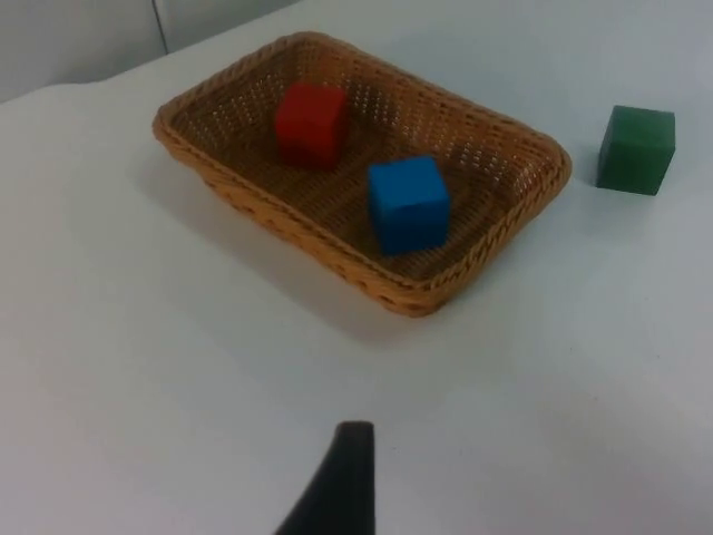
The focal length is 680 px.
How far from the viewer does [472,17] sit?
0.77 meters

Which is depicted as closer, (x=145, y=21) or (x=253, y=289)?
(x=253, y=289)

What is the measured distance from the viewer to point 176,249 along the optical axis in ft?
1.79

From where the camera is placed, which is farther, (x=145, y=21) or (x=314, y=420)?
(x=145, y=21)

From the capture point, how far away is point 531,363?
470mm

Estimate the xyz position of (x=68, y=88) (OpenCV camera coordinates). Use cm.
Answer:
(-29.2, -19.1, 69.0)

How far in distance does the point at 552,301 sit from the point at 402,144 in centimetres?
19.6

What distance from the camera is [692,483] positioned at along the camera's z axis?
16.25 inches

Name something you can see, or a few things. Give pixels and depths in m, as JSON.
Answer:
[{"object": "green cube", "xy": [635, 148], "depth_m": 0.544}, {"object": "red cube", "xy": [310, 124], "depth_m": 0.548}, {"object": "basket", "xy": [390, 292], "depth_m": 0.440}, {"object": "blue cube", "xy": [409, 203], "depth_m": 0.486}]

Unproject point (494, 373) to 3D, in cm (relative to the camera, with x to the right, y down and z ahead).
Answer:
(9.1, 6.4, 46.5)

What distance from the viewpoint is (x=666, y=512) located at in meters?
0.40

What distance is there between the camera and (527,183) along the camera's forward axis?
1.751 ft

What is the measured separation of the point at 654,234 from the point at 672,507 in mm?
228

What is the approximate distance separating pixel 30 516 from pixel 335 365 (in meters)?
0.20

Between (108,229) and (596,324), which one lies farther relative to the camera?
(108,229)

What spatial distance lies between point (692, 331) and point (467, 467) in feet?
0.64

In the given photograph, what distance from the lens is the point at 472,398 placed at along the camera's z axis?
1.483 feet

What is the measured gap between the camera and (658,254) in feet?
1.75
